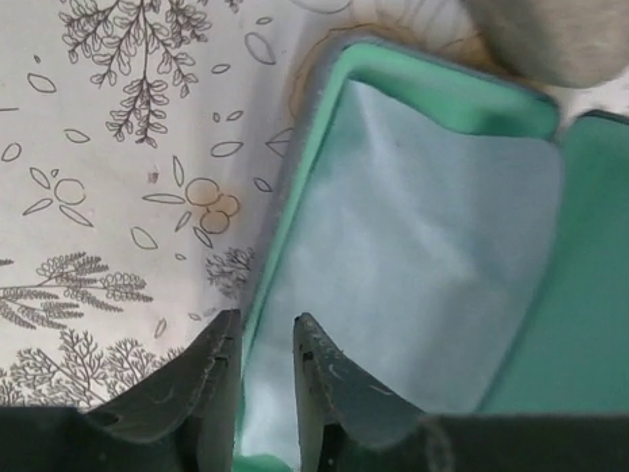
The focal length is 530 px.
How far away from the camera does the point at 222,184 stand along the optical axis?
0.151 meters

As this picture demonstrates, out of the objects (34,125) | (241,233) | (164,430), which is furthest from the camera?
(241,233)

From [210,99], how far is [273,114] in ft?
0.058

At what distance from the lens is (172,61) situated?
13.5 centimetres

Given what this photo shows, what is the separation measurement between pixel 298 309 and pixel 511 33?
0.304ft

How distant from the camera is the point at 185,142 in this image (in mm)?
144

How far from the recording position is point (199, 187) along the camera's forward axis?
0.490 feet

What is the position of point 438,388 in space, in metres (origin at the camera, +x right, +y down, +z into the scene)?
(0.039, 0.049, 0.169)

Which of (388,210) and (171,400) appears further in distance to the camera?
(388,210)

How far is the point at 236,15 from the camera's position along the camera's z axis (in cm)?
13.3

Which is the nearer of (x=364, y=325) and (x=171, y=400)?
(x=171, y=400)

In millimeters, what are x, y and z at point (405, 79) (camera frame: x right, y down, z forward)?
(22, -39, 136)

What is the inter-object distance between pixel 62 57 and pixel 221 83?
40mm

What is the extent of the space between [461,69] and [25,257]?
0.131 meters

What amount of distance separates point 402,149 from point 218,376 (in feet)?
0.261

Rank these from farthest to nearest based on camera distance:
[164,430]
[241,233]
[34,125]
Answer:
[241,233]
[34,125]
[164,430]

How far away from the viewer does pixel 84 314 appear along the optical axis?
15.8 centimetres

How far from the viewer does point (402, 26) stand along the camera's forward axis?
14.3 centimetres

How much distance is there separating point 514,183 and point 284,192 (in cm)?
6.4

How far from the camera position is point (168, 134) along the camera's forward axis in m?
0.142

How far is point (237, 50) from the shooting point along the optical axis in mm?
137

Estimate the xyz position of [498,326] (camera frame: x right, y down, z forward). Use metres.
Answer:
(0.055, 0.027, 0.161)
